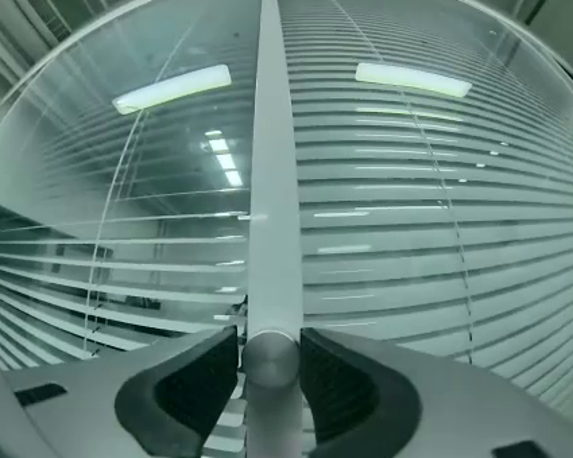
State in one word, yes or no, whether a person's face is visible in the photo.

No

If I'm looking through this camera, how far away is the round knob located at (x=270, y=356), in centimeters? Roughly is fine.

10

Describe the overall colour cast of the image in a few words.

Cool, greenish tint

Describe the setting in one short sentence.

The camera faces glass panels with horizontal blinds indoors, with bright lights reflected in the glass.

